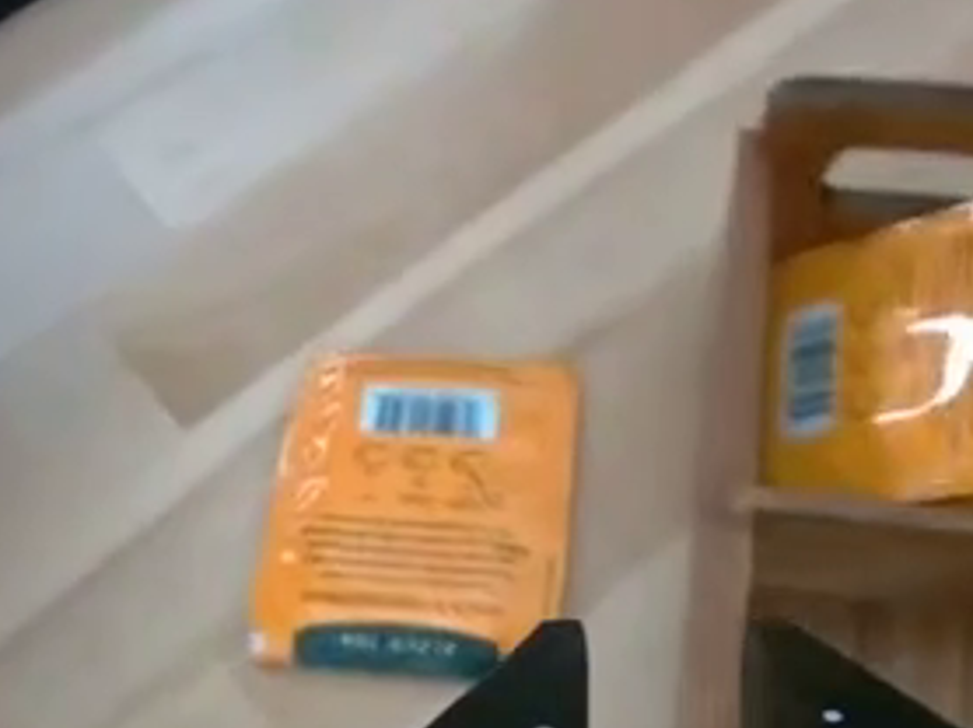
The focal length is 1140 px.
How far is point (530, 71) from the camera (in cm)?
30.0
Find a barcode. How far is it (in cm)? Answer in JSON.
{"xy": [400, 411], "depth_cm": 25.6}
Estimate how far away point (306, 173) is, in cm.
29.0
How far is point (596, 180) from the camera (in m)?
0.285
